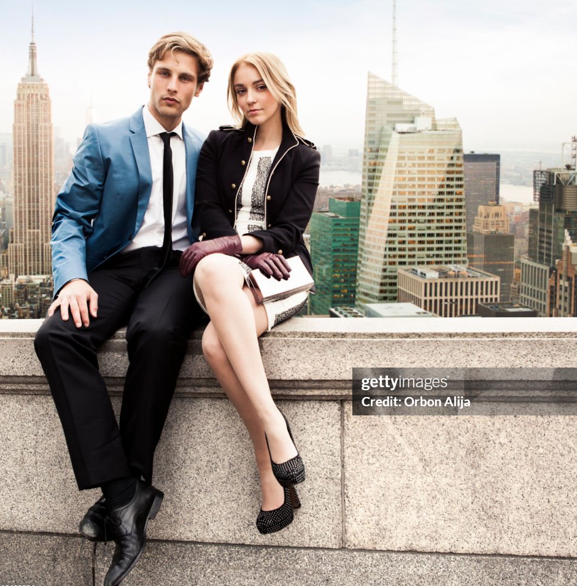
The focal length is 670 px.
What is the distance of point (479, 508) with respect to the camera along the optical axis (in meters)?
2.55

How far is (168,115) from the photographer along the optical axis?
2.94 metres

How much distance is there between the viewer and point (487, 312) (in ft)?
223

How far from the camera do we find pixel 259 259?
2629mm

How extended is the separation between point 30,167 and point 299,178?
206 ft

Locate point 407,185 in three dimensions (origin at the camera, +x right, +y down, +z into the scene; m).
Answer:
(13.85, -12.53, 77.23)

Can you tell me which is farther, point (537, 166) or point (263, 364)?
point (537, 166)

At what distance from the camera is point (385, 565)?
2.57 meters

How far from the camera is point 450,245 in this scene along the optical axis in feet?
244

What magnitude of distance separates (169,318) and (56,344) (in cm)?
40

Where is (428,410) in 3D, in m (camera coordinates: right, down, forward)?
(0.53, 0.44, 2.53)

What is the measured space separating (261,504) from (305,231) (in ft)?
3.74

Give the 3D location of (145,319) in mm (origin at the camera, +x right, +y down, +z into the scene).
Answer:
(-520, 98, 2443)

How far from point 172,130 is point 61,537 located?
5.84ft

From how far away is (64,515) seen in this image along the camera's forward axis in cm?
272

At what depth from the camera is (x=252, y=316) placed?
2.40m

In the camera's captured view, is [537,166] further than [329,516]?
Yes

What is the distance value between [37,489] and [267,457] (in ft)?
3.21

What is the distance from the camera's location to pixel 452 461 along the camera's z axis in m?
2.55

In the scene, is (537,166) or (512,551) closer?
(512,551)

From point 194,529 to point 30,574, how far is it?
696mm
